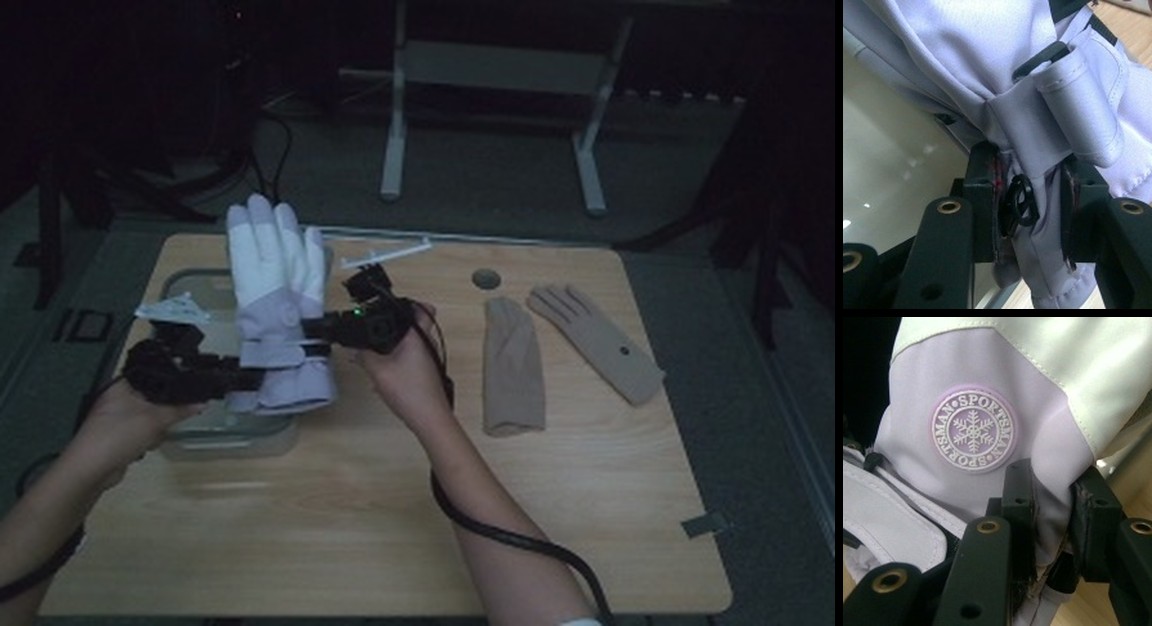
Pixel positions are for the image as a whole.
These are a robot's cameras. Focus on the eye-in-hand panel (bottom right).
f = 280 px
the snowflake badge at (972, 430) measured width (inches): 1.1
